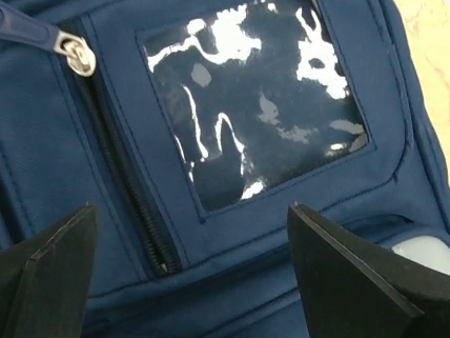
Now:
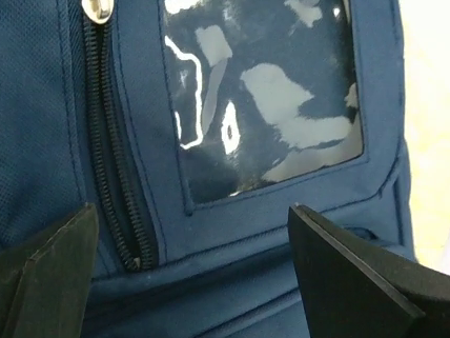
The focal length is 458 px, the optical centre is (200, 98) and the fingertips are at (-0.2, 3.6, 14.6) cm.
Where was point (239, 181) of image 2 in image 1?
[246, 186]
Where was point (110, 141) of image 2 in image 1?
[121, 168]
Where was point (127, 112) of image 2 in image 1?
[133, 142]
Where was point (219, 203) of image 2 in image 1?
[230, 208]
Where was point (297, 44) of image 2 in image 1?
[275, 56]
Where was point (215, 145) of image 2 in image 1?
[218, 158]
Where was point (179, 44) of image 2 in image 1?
[166, 78]
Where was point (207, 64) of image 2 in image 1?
[198, 89]
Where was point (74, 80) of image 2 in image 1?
[82, 123]
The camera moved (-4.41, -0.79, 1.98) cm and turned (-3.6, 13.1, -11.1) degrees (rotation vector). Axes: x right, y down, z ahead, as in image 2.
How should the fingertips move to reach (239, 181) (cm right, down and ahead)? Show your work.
Same point in image 1: (246, 186)
Lens distortion: small
With the camera's turn undone = (246, 186) rotated by (3.6, -13.1, 11.1) degrees = (126, 154)
Disparity in x = 126 − 239 = -113 px
Pixels from centre = 126 − 200 = -74 px
Depth = (focal length × move right − pixels from centre × move ahead) ÷ disparity = (458 × (-4.41) − (-74) × 1.98) ÷ (-113) = (-2019.78 − (-146.52)) ÷ (-113) = -1873.26 ÷ (-113) = 16.6 cm
Right of the camera = (x − centre x) × depth ÷ focal length = (239 − 200) × 16.6 ÷ 458 = 1.4 cm
Down from the camera = (y − centre y) × depth ÷ focal length = (181 − 98) × 16.6 ÷ 458 = 3.0 cm
Offset = (right, down, depth) − fingertips = (1.4, 3.0, 16.6) − (-0.2, 3.6, 14.6) = (1.6, -0.6, 2.0) cm
Would closing now pinch that exact spot? no
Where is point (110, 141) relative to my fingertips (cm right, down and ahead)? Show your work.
Same point in image 1: (121, 168)
Lens distortion: small
With the camera's turn undone = (121, 168) rotated by (3.6, -13.1, 11.1) degrees = (-2, 115)
Disparity in x = -2 − 110 = -112 px
Pixels from centre = -2 − 200 = -202 px
Depth = (focal length × move right − pixels from centre × move ahead) ÷ disparity = (458 × (-4.41) − (-202) × 1.98) ÷ (-112) = (-2019.78 − (-399.96)) ÷ (-112) = -1619.82 ÷ (-112) = 14.5 cm
Right of the camera = (x − centre x) × depth ÷ focal length = (110 − 200) × 14.5 ÷ 458 = -2.8 cm
Down from the camera = (y − centre y) × depth ÷ focal length = (141 − 98) × 14.5 ÷ 458 = 1.4 cm
Offset = (right, down, depth) − fingertips = (-2.8, 1.4, 14.5) − (-0.2, 3.6, 14.6) = (-2.6, -2.2, -0.1) cm
Would closing now pinch that exact spot? maybe
